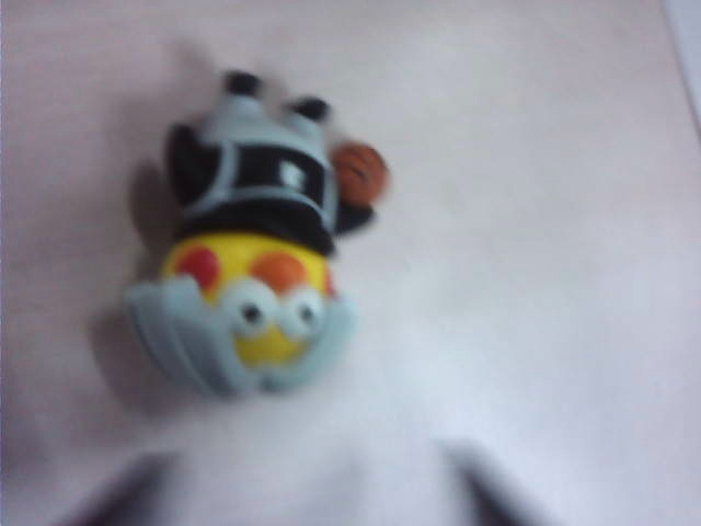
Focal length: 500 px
Camera distance of the doll at (257,275)?
[A] 16.0 cm
[B] 8.5 cm
Answer: B
I'd like to know the distance between the doll at (257,275) and the point at (243,16).
[A] 6.3 cm
[B] 10.0 cm
Answer: A
For the log: distance between the point at (398,290) and the point at (93,195)?
[A] 7.2 cm
[B] 4.3 cm
[C] 2.5 cm
[D] 12.2 cm
Answer: A
